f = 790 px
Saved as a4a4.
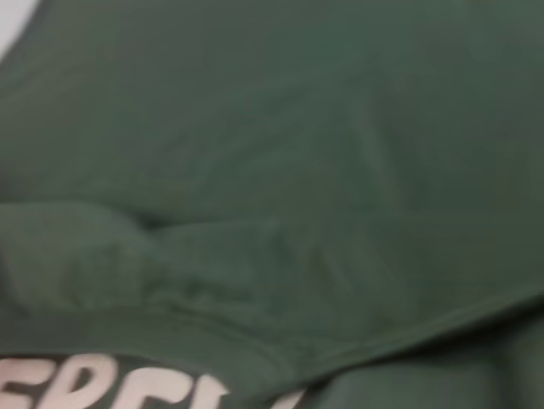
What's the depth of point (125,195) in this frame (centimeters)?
~44.3 centimetres.
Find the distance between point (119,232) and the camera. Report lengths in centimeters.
~41.3 centimetres.
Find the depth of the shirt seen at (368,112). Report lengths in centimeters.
~39.9 centimetres.
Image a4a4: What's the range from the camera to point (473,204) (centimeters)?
~33.7 centimetres.
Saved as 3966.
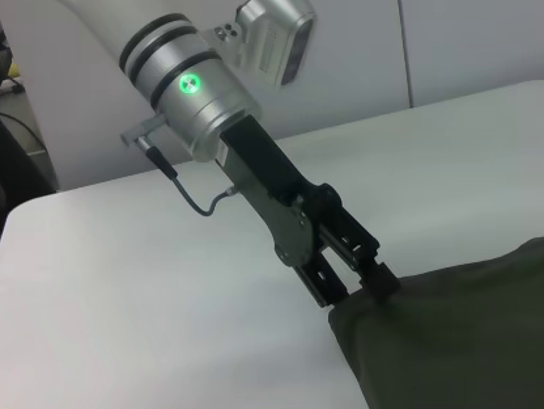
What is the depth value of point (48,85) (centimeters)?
~82.8 centimetres.
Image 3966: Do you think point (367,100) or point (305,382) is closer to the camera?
Point (305,382).
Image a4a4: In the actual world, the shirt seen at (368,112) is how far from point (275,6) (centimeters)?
~13.3 centimetres.
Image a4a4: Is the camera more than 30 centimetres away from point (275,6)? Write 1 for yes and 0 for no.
1
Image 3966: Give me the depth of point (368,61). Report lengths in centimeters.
~84.3 centimetres.
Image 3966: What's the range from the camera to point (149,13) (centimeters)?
~48.4 centimetres.
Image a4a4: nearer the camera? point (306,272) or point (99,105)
Point (306,272).
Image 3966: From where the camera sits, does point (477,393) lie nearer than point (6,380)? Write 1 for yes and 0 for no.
1
